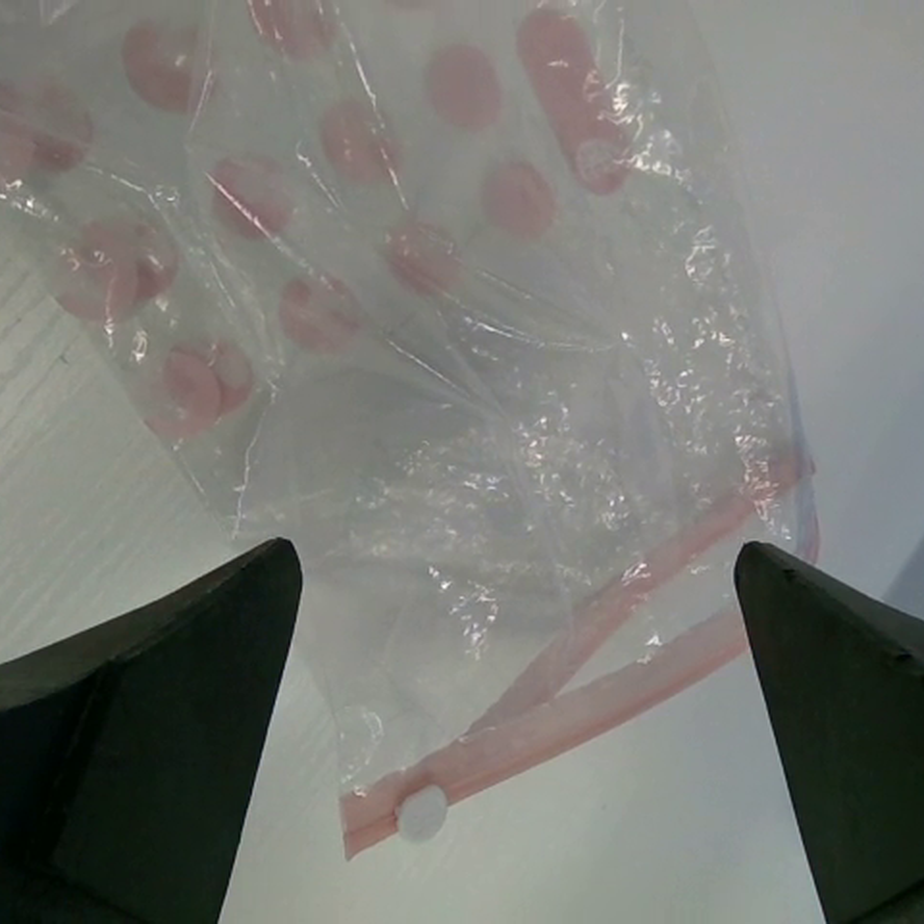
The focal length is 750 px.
(1) Straight-line distance, the pink zipper strip at (601, 618) to the small white slider at (422, 809)? Roughly is fine.
Solution: 12 cm
(2) camera to the pink zipper strip distance pls
Roughly is fine.
Solution: 30 cm
(3) What depth would a depth sensor at the camera report for the small white slider? Roughly is fine.
Solution: 20 cm
